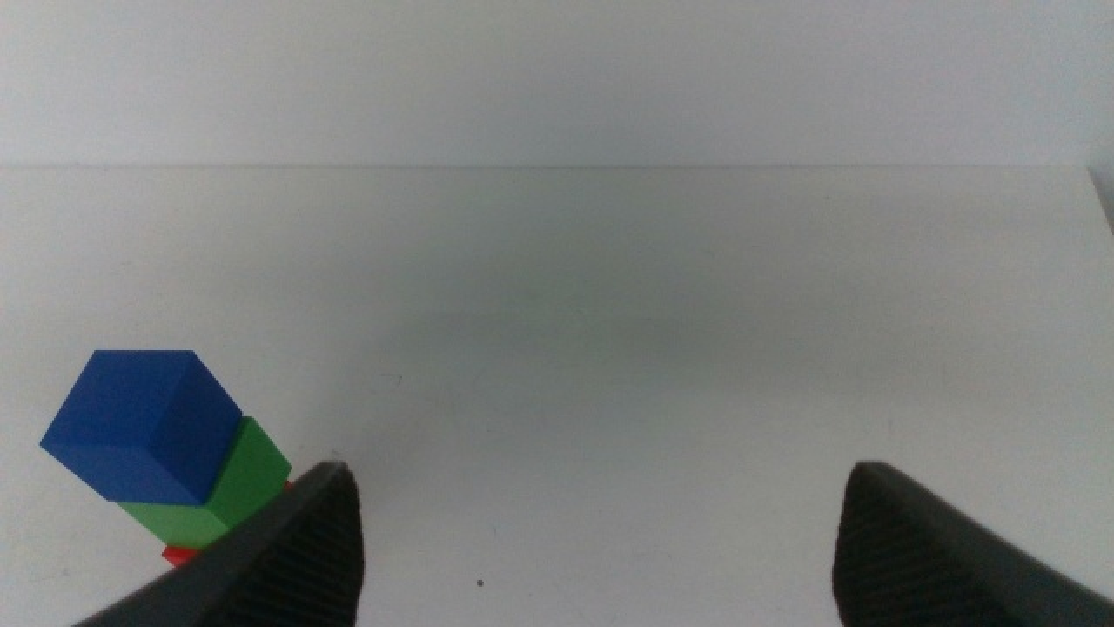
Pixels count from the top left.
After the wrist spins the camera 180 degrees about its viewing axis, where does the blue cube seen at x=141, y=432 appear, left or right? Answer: Right.
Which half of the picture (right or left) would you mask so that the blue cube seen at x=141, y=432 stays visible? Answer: Right.
